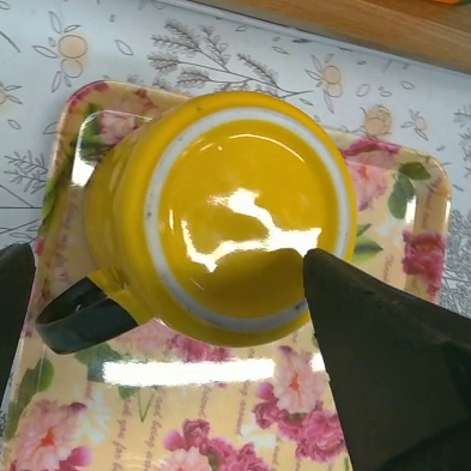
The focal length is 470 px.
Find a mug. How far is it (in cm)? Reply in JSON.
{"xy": [209, 203], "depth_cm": 14.0}
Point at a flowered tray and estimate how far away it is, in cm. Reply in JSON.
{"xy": [155, 405], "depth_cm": 22.2}
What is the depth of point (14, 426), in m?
0.20
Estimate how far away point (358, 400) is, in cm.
10.3
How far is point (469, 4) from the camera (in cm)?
25.8
